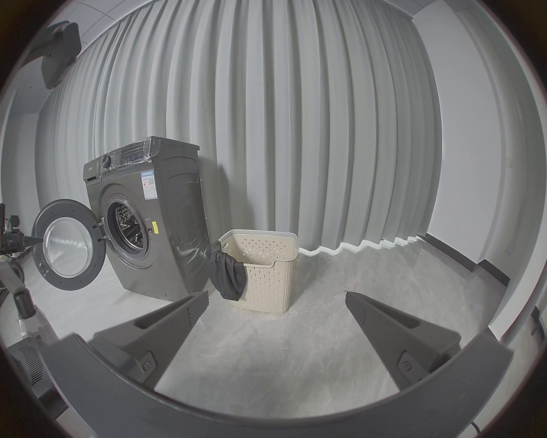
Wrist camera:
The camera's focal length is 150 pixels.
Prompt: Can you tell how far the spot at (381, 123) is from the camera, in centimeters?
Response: That's 84.6 centimeters.

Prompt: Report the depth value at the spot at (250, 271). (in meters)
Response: 0.608 meters.

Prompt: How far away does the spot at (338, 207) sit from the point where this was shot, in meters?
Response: Somewhere near 1.087 meters.

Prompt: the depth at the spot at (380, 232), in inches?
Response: Estimated at 46.6 inches.

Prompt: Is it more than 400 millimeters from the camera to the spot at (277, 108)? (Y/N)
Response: Y

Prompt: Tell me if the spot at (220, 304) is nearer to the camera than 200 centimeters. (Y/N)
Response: Y

